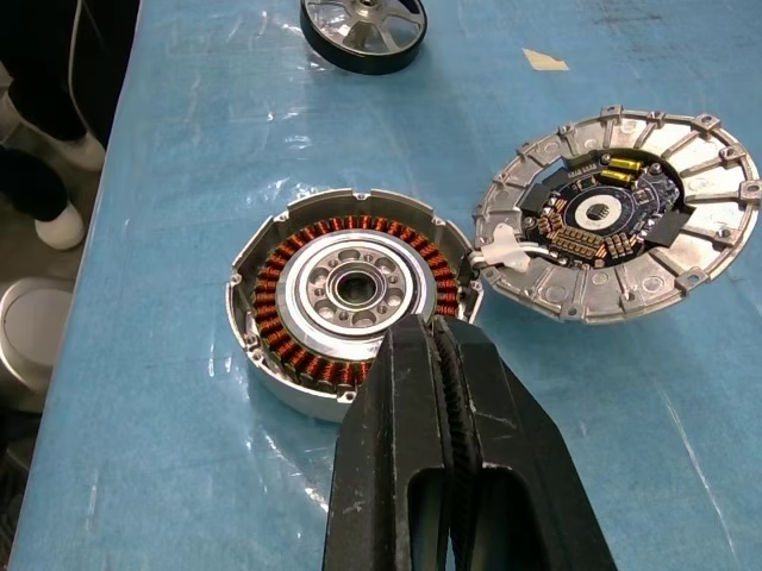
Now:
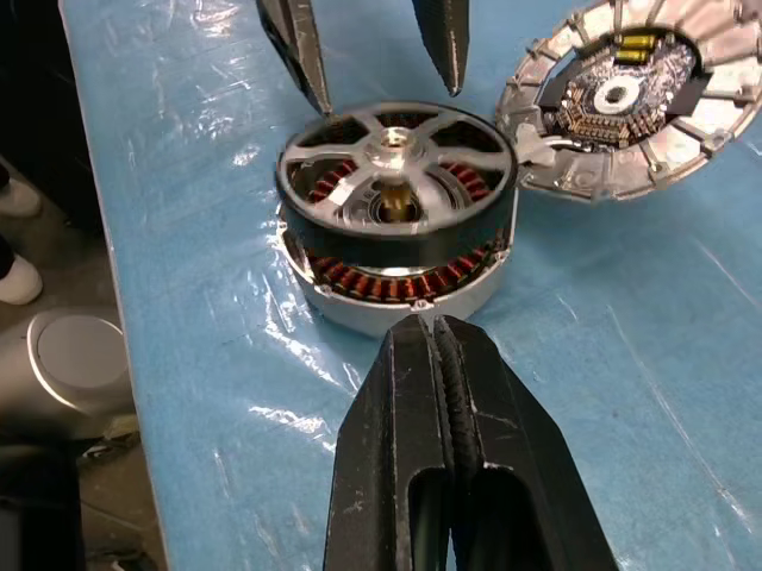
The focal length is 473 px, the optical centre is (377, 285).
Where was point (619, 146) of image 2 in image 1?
[594, 265]
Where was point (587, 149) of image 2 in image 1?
[562, 261]
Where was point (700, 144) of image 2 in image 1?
[675, 279]
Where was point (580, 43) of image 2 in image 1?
[568, 154]
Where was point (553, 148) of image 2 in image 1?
[528, 254]
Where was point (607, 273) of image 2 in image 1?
[573, 385]
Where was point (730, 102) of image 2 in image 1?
[708, 243]
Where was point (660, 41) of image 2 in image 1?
[646, 167]
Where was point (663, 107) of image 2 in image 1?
[643, 234]
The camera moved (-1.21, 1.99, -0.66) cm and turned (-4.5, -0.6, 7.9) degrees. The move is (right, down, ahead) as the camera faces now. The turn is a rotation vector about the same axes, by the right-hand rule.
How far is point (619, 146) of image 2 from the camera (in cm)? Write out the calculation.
In image 1: (594, 265)
Lens distortion: small
Corrected for the turn = (594, 265) rotated by (4.5, 0.6, -7.9) degrees = (595, 197)
Shift in y = 197 - 146 = 51 px
Pixels from centre = 197 - 285 = -88 px
Depth = (focal length · move down - pixels from centre · move ahead) / shift = (473 · 1.99 - (-88) · (-0.66)) / 51 = (941.27 - 58.08) / 51 = 883.19 / 51 = 17.3 cm
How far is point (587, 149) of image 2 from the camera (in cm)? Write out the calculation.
In image 1: (562, 261)
Lens distortion: small
Corrected for the turn = (562, 261) rotated by (4.5, 0.6, -7.9) degrees = (562, 197)
Shift in y = 197 - 149 = 48 px
Pixels from centre = 197 - 285 = -88 px
Depth = (focal length · move down - pixels from centre · move ahead) / shift = (473 · 1.99 - (-88) · (-0.66)) / 48 = (941.27 - 58.08) / 48 = 883.19 / 48 = 18.4 cm
